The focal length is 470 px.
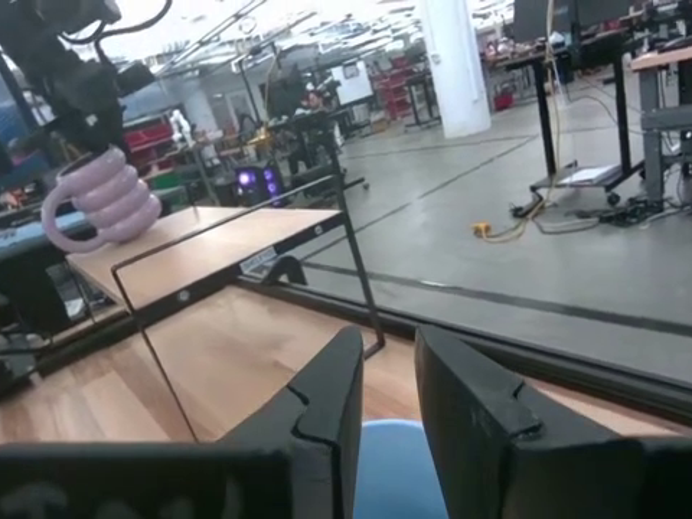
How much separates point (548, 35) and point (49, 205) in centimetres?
287.7

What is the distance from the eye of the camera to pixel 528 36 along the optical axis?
275.5cm

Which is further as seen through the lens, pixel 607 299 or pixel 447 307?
pixel 447 307

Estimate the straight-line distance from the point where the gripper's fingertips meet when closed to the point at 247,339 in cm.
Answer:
50.9

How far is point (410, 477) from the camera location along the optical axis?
0.234 metres

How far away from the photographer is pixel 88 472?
0.035 m

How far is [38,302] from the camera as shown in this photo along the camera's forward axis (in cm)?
98.4

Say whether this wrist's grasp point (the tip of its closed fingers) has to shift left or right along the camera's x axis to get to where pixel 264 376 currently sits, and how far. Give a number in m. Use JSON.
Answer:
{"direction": "left", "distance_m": 0.096}

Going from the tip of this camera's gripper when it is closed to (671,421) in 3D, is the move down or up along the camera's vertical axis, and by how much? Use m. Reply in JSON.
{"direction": "down", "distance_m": 0.086}

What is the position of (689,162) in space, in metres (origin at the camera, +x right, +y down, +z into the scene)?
(1.889, -0.535, 2.563)

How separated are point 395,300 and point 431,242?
83.9 centimetres

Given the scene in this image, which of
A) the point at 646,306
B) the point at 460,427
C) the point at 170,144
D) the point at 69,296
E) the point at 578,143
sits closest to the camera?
the point at 460,427

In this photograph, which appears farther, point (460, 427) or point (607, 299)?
point (607, 299)

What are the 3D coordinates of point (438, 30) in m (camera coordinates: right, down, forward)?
(0.972, -2.389, 4.891)

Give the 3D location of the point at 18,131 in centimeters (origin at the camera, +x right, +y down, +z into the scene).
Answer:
(-62.8, -24.4, 88.6)

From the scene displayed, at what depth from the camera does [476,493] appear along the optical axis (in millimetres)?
70

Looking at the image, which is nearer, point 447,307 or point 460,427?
point 460,427

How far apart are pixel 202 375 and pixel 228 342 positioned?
2.79 inches

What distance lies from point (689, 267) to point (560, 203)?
50.51 inches

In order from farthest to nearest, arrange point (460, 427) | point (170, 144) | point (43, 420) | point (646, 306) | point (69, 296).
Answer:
point (170, 144) > point (646, 306) > point (69, 296) > point (43, 420) > point (460, 427)

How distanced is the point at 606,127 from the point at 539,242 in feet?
6.013

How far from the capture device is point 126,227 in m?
0.547

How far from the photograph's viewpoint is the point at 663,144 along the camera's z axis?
8.840ft

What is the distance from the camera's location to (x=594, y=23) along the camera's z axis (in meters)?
2.528

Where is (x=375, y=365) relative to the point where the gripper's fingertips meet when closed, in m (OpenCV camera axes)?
(0.019, 0.084, 0.348)

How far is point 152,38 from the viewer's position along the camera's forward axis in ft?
14.291

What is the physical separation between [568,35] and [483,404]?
3.107 m
